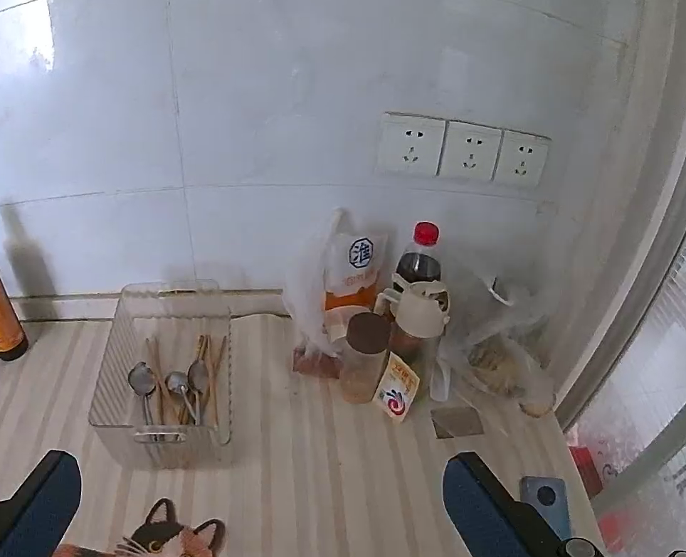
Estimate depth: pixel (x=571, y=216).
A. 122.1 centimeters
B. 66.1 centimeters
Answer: B
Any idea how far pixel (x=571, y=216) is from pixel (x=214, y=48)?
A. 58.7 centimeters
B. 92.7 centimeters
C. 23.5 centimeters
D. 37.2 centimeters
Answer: A
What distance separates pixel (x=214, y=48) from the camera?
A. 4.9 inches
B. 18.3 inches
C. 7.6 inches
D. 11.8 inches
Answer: B
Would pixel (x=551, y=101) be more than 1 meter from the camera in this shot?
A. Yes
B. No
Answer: B
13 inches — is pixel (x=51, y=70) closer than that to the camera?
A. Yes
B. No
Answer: B
